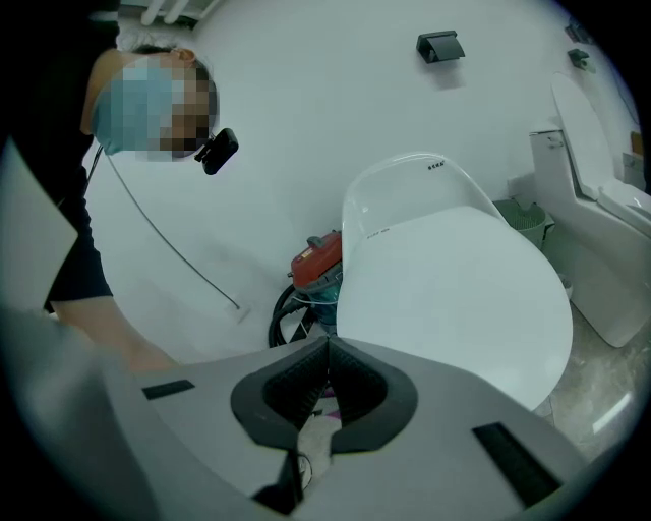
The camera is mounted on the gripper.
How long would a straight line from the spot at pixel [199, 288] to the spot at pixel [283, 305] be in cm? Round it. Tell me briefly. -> 38 cm
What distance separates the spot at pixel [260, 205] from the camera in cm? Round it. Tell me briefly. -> 80 cm or so.
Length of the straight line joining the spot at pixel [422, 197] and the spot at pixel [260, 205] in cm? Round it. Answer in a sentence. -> That's roughly 78 cm.
